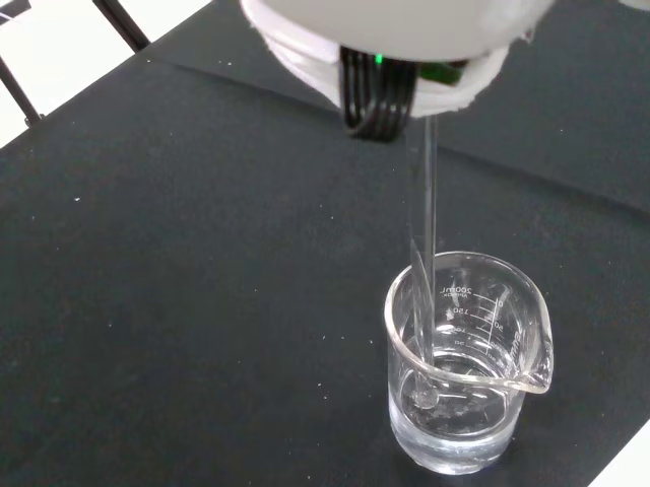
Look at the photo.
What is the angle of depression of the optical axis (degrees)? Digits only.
48

